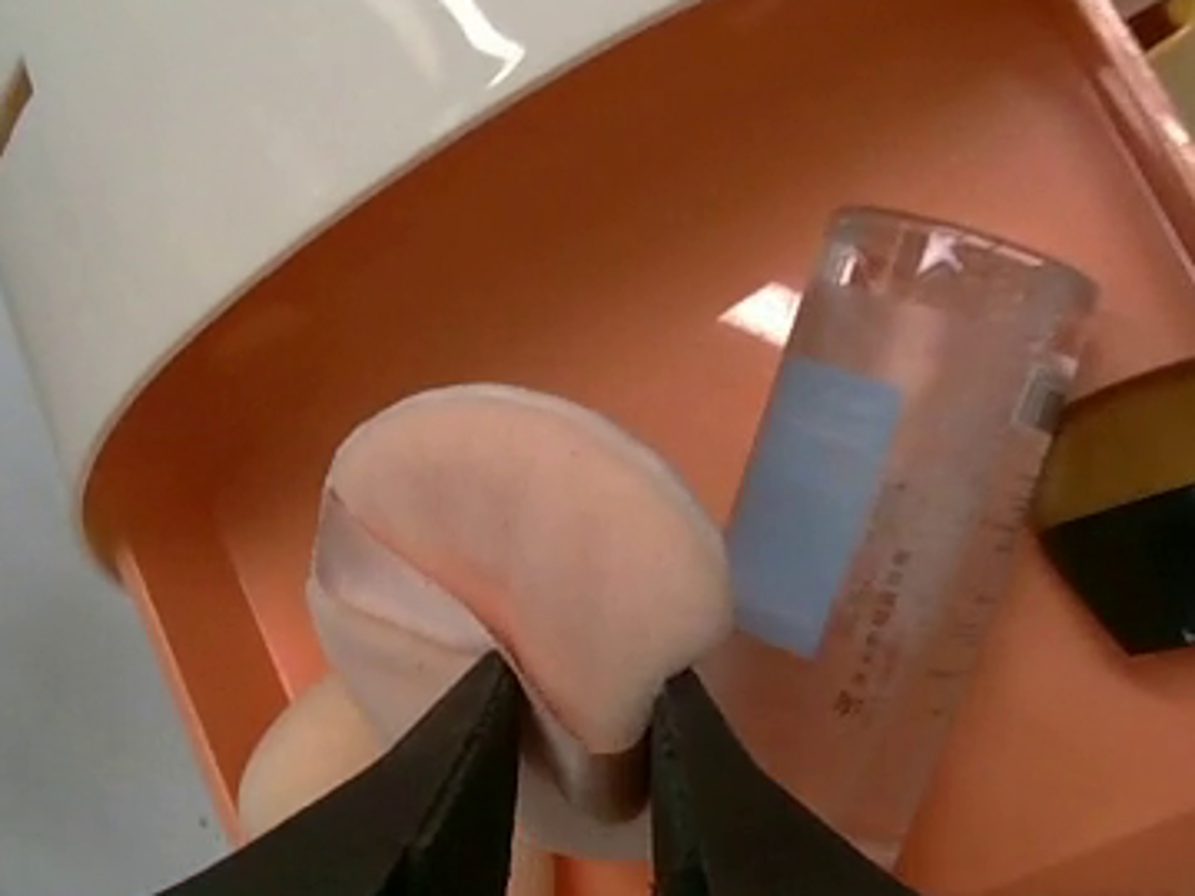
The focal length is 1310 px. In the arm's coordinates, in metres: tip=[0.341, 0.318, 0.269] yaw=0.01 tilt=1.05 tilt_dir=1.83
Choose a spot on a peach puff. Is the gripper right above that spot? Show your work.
Peach puff: pixel (519, 549)
Going straight down, the gripper lands at: (583, 678)
Offset right in the image ≈ -0.004 m
Offset up in the image ≈ 0.014 m
Image right, in the arm's axes = (cos(yaw), sin(yaw)) = (cos(0.01), sin(0.01)) = (1.000, 0.010)
Image up, in the arm's axes = (-sin(yaw), cos(yaw)) = (-0.010, 1.000)
Move = offset right * image right + offset up * image up = -0.004 * (1.000, 0.010) + 0.014 * (-0.010, 1.000) = (-0.004, 0.014) m
Target = tip + move = (0.341, 0.318) + (-0.004, 0.014) = (0.337, 0.332) m
Length of the move = sqrt((-0.004)^2 + 0.014^2) = 0.015 m
Lined up (within 0.02 m)? 0.015 < 0.02, so yes
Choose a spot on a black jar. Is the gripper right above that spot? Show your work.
Black jar: pixel (1190, 532)
Going straight down, the gripper lands at: (583, 678)
Offset right in the image ≈ 0.064 m
Offset up in the image ≈ 0.020 m
Image right, in the arm's axes = (cos(yaw), sin(yaw)) = (cos(0.01), sin(0.01)) = (1.000, 0.010)
Image up, in the arm's axes = (-sin(yaw), cos(yaw)) = (-0.010, 1.000)
Move = offset right * image right + offset up * image up = 0.064 * (1.000, 0.010) + 0.020 * (-0.010, 1.000) = (0.064, 0.021) m
Target = tip + move = (0.341, 0.318) + (0.064, 0.021) = (0.405, 0.339) m
Length of the move = sqrt(0.064^2 + 0.021^2) = 0.067 m
Lined up (within 0.02 m)? 0.067 >= 0.02, so no
